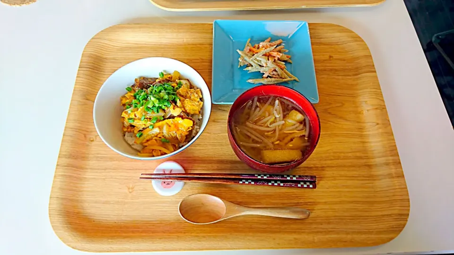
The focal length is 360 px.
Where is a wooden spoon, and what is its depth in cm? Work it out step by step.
Location: (228, 210)
Edge pixels: (178, 208), (309, 213)
Size in pixels = √((309 − 178)² + (213 − 208)²) = 131 px
Real size ≈ 15.7 cm
Depth = focal length × real size / size in pixels = 360 × 15.7 / 131 = 43.1 cm
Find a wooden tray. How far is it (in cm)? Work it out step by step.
Location: (157, 222)
Edge pixels: (57, 162), (398, 157)
Size in pixels = √((398 − 57)² + (162 − 157)²) = 341 px
Real size ≈ 43.1 cm
Depth = focal length × real size / size in pixels = 360 × 43.1 / 341 = 45.5 cm
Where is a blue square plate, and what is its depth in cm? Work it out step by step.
Location: (258, 33)
Edge pixels: (213, 59), (311, 53)
Size in pixels = √((311 − 213)² + (59 − 53)²) = 98 px
Real size ≈ 14.7 cm
Depth = focal length × real size / size in pixels = 360 × 14.7 / 98 = 54.0 cm
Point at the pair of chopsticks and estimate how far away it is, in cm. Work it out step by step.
Location: (238, 179)
Edge pixels: (141, 174), (316, 180)
Size in pixels = √((316 − 141)² + (180 − 174)²) = 175 px
Real size ≈ 20.9 cm
Depth = focal length × real size / size in pixels = 360 × 20.9 / 175 = 43.0 cm
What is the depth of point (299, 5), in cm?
57.6
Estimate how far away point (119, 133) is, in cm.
47.3
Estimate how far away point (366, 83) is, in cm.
51.5
